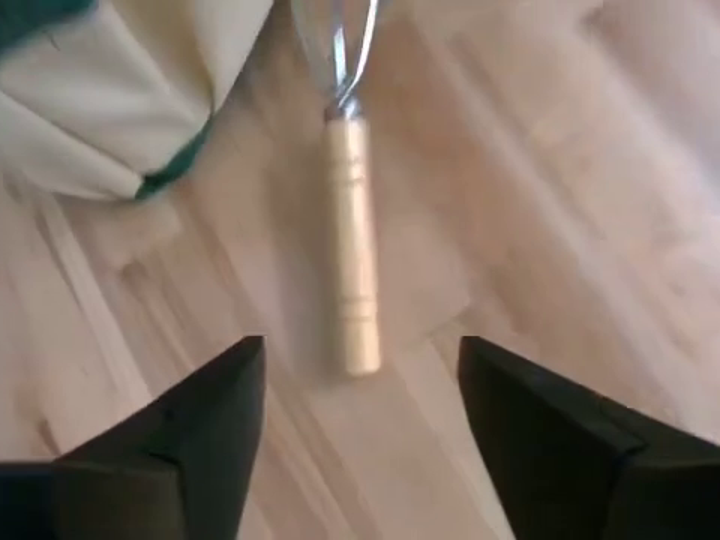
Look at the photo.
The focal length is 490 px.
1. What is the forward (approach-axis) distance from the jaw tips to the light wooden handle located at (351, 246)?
Around 8.4 cm
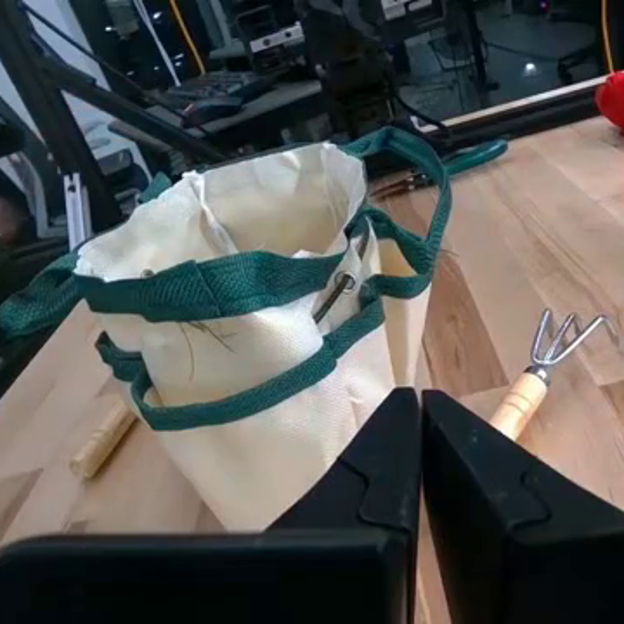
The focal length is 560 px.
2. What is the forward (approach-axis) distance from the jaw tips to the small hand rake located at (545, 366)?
Around 18.2 cm
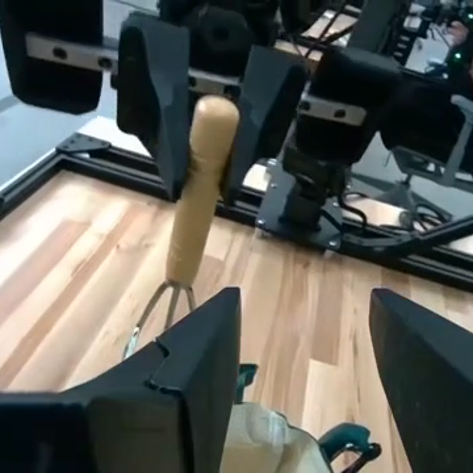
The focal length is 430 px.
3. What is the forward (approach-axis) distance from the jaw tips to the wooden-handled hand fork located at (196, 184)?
Around 7.2 cm
